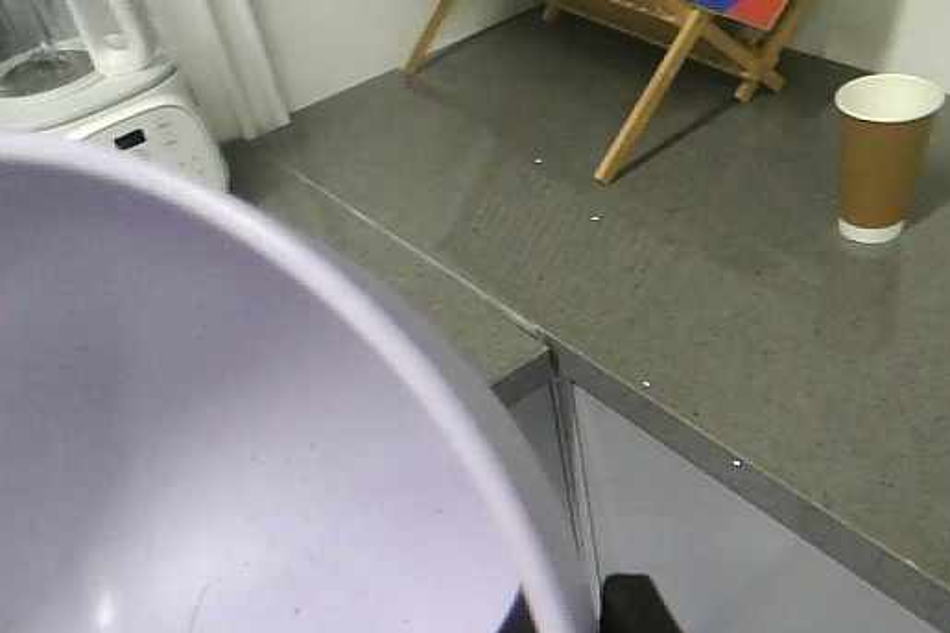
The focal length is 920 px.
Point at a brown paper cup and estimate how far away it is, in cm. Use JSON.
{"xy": [888, 109], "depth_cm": 84.3}
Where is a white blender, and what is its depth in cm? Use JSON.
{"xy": [87, 74], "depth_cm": 92.2}
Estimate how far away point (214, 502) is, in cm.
16.5
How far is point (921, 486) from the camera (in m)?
0.659
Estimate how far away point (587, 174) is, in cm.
103.4
